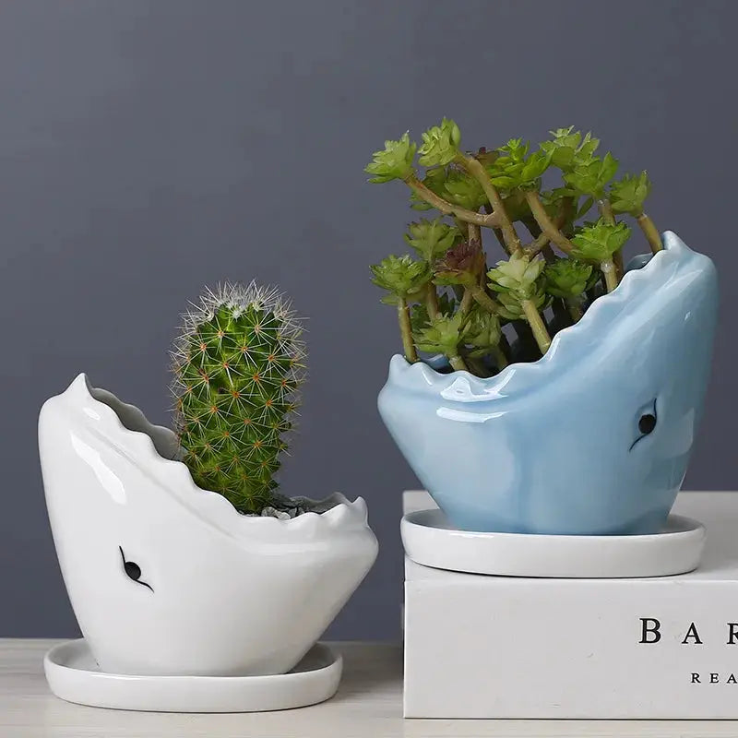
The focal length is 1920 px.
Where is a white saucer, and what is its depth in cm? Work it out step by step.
Location: (553, 551)
Endpoints: (403, 542), (699, 553)
Span in the image = sqrt((699 - 403)**2 + (553 - 542)**2) = 296 px
True span ~ 10.0 cm
Distance = focal length * true span / span in the image = 1920 * 10.0 / 296 = 64.9 cm
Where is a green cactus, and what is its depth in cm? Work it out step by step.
Location: (237, 391)
Endpoints: (233, 505), (243, 288)
Span in the image = sqrt((243 - 233)**2 + (505 - 288)**2) = 217 px
True span ~ 7.5 cm
Distance = focal length * true span / span in the image = 1920 * 7.5 / 217 = 66.4 cm
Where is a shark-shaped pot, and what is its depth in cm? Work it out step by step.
Location: (183, 552)
Endpoints: (41, 463), (318, 635)
Span in the image = sqrt((318 - 41)**2 + (635 - 463)**2) = 326 px
True span ~ 10.9 cm
Distance = focal length * true span / span in the image = 1920 * 10.9 / 326 = 64.2 cm
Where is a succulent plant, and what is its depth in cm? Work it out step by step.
Location: (502, 212)
Endpoints: (383, 301), (646, 173)
Span in the image = sqrt((646 - 383)**2 + (301 - 173)**2) = 292 px
True span ~ 10.1 cm
Distance = focal length * true span / span in the image = 1920 * 10.1 / 292 = 66.4 cm
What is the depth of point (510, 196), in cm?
67.4
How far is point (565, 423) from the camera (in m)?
0.64
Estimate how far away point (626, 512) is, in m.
0.65
